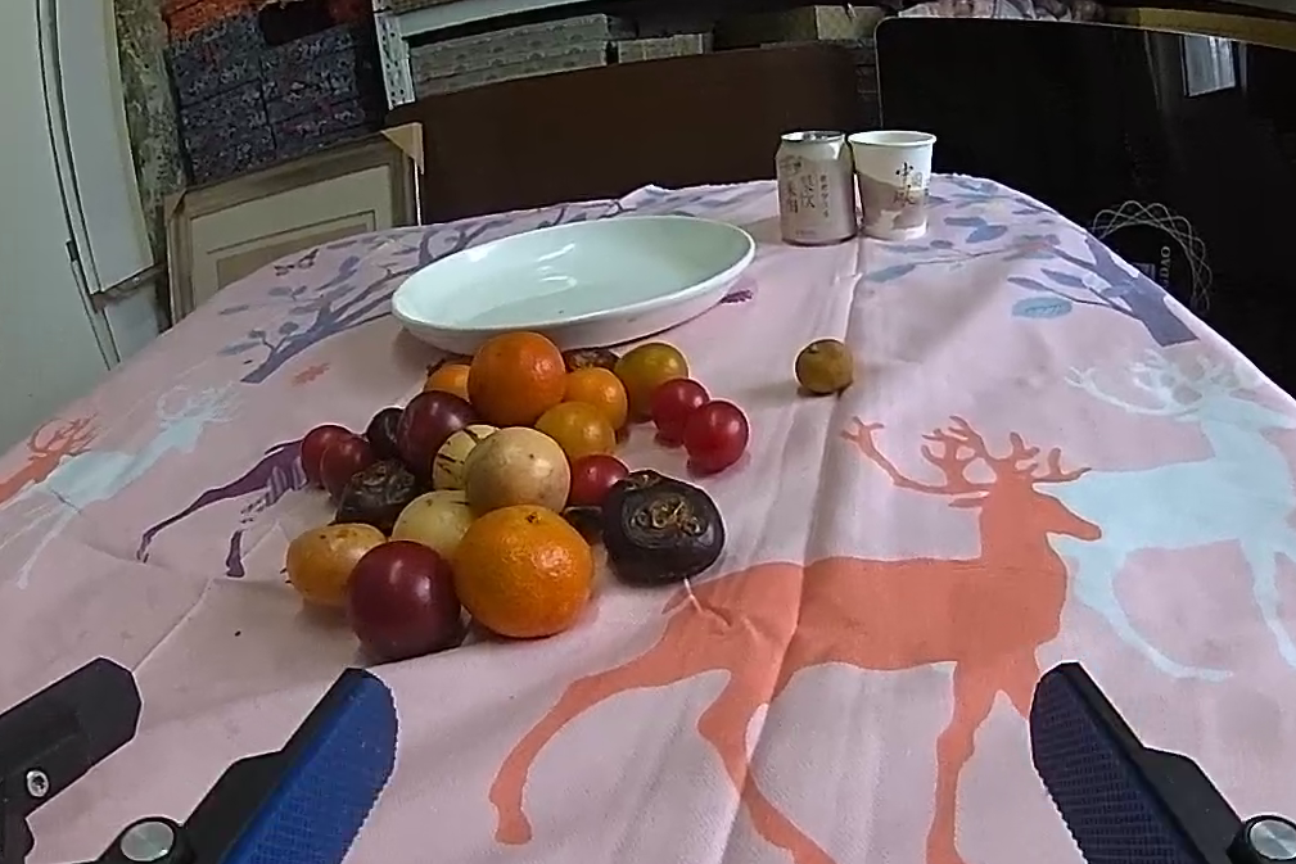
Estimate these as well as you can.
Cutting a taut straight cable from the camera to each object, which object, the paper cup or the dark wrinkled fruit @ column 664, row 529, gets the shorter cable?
the dark wrinkled fruit
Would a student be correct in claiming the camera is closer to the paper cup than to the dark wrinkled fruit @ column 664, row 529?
no
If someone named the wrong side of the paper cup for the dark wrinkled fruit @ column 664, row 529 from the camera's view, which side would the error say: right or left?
right
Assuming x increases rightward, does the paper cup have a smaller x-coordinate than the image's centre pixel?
no
